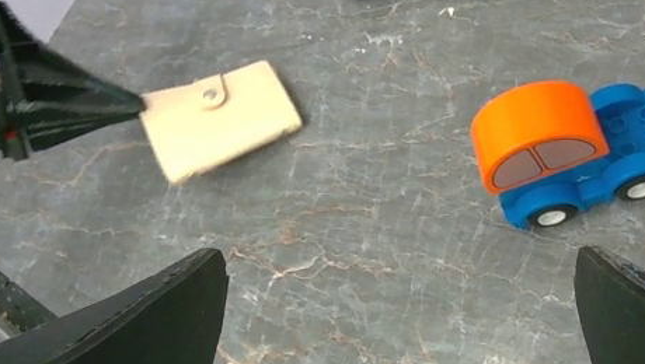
Operator: What's the depth to point (117, 192)? No need to be exact.
Robot: It's 55 cm away.
Operator: How far apart, point to point, are point (293, 10) and point (349, 14)? No need to be exact.
Robot: About 6 cm apart.
Operator: What distance separates point (121, 0) from point (512, 21)? No need to be exact.
Robot: Close to 47 cm.
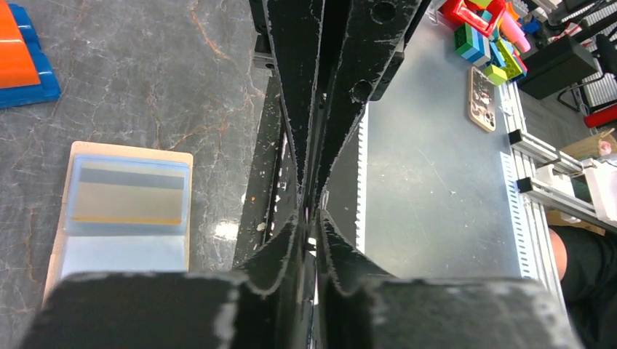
Operator: What's the depth to point (281, 157)? No need to be exact.
Robot: It's 39 cm away.
Operator: How far apart, point to point, are point (556, 105) and point (56, 244)? No need to be exact.
Robot: About 376 cm apart.
Operator: What distance separates point (439, 251) from point (538, 170)? No need to be exact.
Robot: Close to 39 cm.
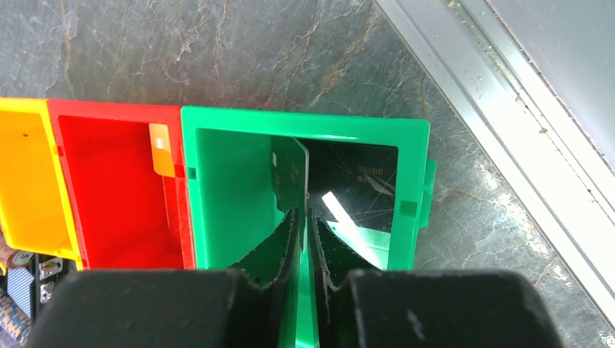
Operator: What's the depth to point (269, 296)? No need to be exact.
Robot: It's 5 cm away.
Operator: How far apart, point to point, are point (472, 192) and point (91, 162)? No need to be exact.
Robot: About 26 cm apart.
Operator: What distance separates point (538, 267) from point (394, 113)? No need to be exact.
Robot: Close to 12 cm.
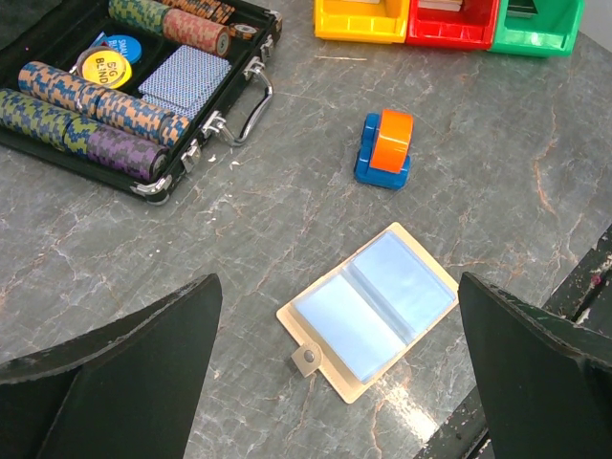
Operator: What's the depth to point (171, 159)? No need to be exact.
Robot: It's 41 cm away.
Operator: How far apart, point to point, are point (302, 184) and point (142, 142)? No need to be exact.
Robot: About 16 cm apart.
Operator: What distance separates point (495, 80) from point (171, 159)? No need to be exact.
Robot: Close to 44 cm.
